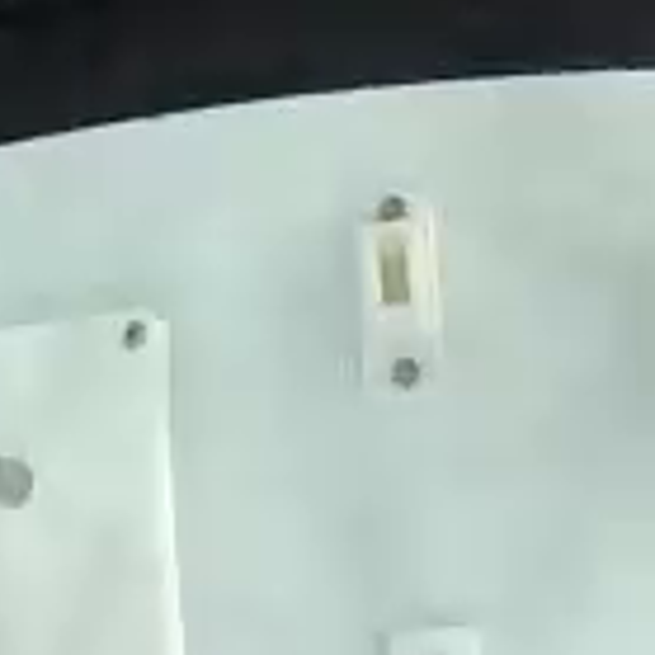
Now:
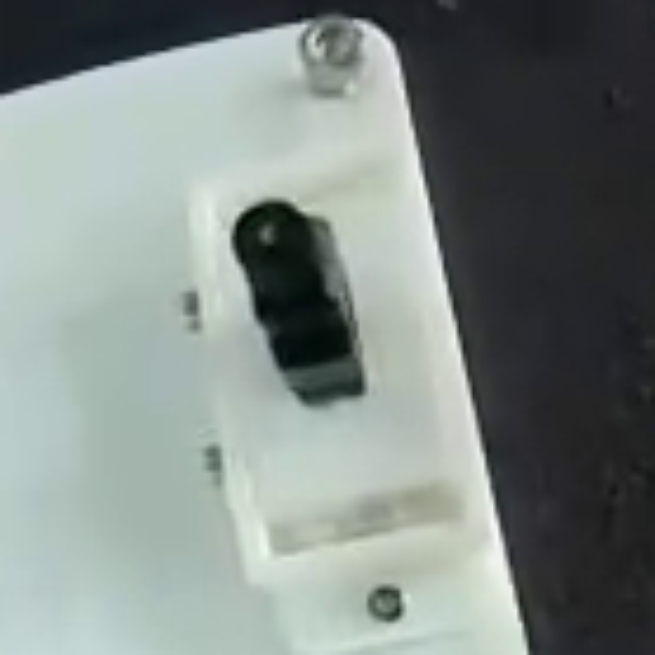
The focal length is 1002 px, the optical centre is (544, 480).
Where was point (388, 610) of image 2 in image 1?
out of view
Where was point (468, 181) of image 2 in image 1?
out of view
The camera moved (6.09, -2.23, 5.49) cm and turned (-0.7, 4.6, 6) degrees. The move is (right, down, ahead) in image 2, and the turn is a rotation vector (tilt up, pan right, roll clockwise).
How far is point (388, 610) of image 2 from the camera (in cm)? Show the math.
Same point in image 1: out of view, so can't triangulate
Estimated depth ≈ 12.9 cm
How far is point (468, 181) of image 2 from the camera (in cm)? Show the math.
Same point in image 1: out of view, so can't triangulate
Estimated depth ≈ 14.9 cm
